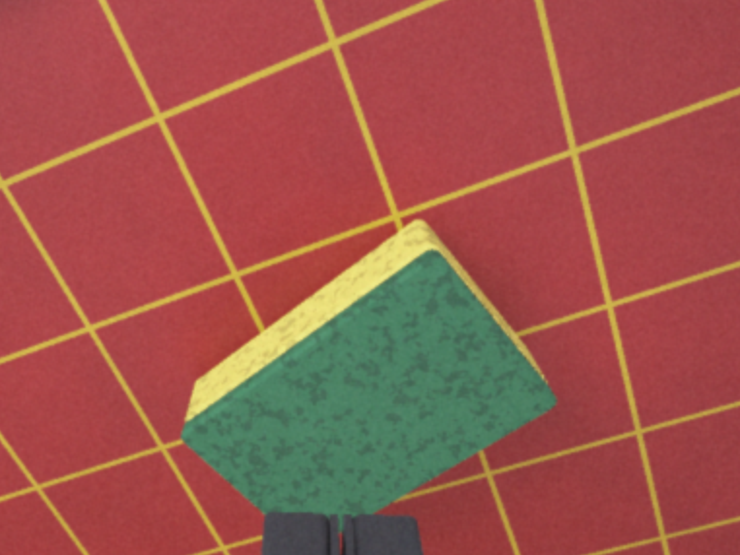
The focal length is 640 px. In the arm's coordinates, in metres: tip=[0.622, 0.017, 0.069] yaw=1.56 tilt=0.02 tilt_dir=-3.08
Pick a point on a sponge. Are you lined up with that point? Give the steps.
Sponge: pixel (368, 387)
Going straight down, the gripper lands at: (332, 425)
Error right in the image ≈ 0.008 m
Error up in the image ≈ 0.013 m
Image right, in the arm's axes = (cos(yaw), sin(yaw)) = (cos(1.56), sin(1.56)) = (0.011, 1.000)
Image up, in the arm's axes = (-sin(yaw), cos(yaw)) = (-1.000, 0.011)
Move = error right × image right + error up × image up = 0.008 × (0.011, 1.000) + 0.013 × (-1.000, 0.011) = (-0.013, 0.008) m
New position = tip + move = (0.622, 0.017) + (-0.013, 0.008) = (0.609, 0.025) m
Distance to move = √((-0.013)² + 0.008²) = 0.015 m
Lined up (within 0.02 m)? 0.015 < 0.02, so yes
